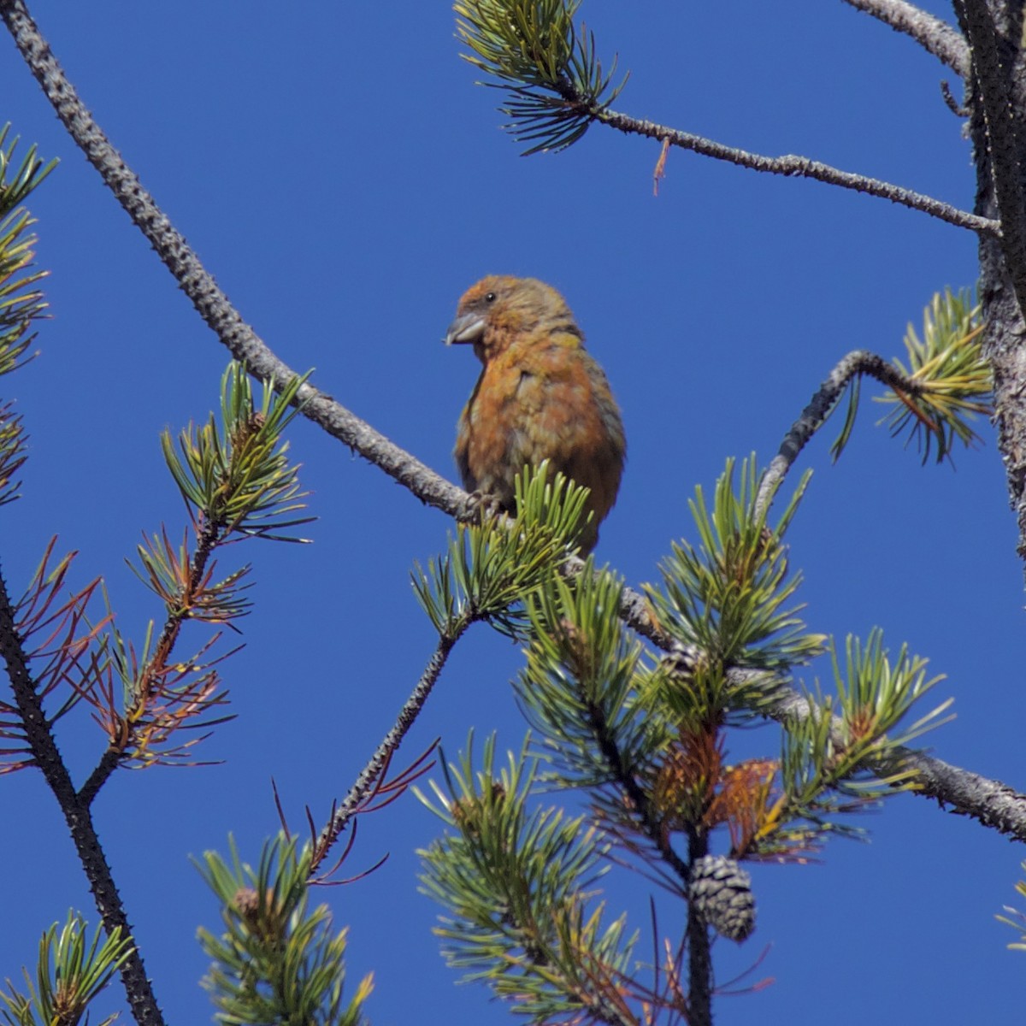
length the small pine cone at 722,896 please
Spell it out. four centimetres
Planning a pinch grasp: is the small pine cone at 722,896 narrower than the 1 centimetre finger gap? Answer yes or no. no
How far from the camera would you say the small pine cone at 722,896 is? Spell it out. eighty centimetres
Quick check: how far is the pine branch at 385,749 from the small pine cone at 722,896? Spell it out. eighteen centimetres
